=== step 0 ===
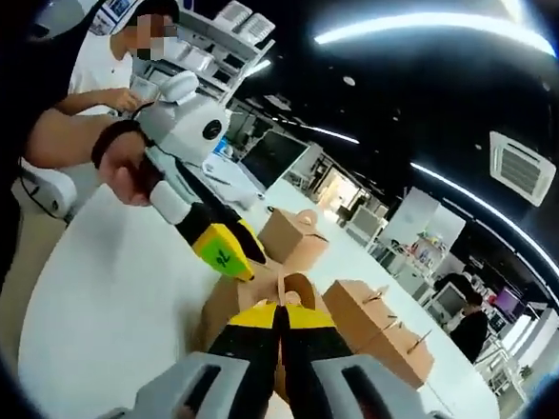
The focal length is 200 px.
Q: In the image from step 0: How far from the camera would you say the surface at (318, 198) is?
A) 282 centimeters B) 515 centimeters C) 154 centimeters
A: B
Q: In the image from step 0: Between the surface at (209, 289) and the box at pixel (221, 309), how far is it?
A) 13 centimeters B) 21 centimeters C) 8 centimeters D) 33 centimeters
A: C
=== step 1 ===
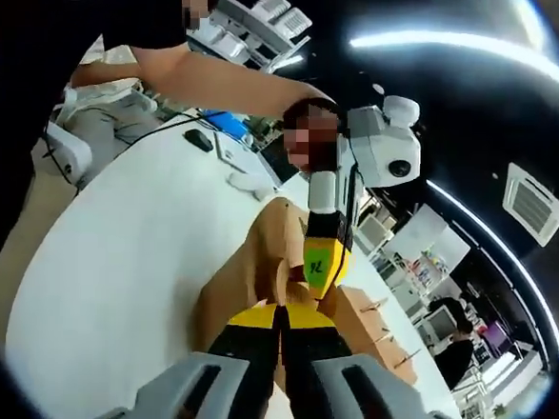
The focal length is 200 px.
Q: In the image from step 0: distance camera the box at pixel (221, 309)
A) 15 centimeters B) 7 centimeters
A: A
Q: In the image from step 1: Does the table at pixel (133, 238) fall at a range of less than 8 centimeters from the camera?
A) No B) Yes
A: A
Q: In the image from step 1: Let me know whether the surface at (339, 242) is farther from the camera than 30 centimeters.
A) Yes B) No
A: B
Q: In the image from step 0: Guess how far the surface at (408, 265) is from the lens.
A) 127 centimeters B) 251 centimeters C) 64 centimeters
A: B
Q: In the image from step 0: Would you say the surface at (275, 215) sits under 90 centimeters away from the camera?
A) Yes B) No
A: A
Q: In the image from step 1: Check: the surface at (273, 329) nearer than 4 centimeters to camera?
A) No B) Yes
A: A
